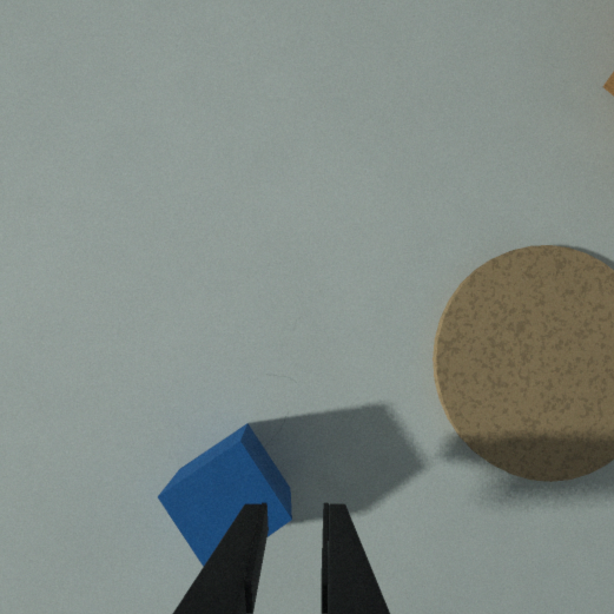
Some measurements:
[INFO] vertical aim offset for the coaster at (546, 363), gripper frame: 20 millimetres up.
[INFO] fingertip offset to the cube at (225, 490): 21 millimetres to the left, then 0 millimetres up, then 9 millimetres forward.
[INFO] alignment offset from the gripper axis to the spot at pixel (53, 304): 85 millimetres to the left, then 45 millimetres up.
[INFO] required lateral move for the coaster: Right.
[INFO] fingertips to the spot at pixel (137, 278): 95 millimetres.
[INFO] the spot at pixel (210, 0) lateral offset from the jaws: 35 millimetres to the left.
